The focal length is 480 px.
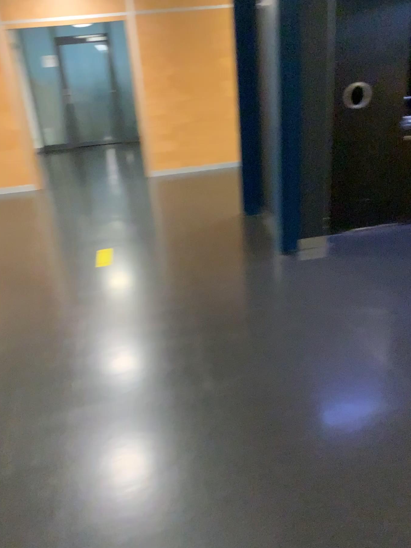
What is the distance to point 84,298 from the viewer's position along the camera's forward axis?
3.33 m

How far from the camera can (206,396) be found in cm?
227

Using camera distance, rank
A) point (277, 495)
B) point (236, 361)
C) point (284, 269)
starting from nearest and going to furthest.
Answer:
1. point (277, 495)
2. point (236, 361)
3. point (284, 269)

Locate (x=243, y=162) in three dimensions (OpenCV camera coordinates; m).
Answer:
(0.36, -1.05, 4.49)

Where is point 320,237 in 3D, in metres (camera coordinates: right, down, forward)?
(0.95, -0.30, 3.95)

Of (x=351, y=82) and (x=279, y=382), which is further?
(x=351, y=82)

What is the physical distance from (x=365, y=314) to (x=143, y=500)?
1.69 meters

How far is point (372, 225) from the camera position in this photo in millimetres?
4179

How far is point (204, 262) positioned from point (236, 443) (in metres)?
1.95

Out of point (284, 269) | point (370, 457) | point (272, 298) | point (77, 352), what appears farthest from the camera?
point (284, 269)

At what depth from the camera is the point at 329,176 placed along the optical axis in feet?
12.8

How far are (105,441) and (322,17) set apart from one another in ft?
10.4

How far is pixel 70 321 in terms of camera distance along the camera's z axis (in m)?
3.05

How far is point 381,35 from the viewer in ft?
11.7

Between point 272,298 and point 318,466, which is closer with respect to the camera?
point 318,466

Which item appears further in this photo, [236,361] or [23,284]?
[23,284]

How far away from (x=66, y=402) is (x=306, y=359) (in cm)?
122

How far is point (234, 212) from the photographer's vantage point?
483 centimetres

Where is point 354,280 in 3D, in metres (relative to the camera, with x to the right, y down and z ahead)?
(1.01, 0.04, 3.25)

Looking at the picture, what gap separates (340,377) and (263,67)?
7.30 feet

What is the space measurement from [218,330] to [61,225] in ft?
8.97

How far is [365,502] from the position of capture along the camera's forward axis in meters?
1.67

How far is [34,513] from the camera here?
174 cm
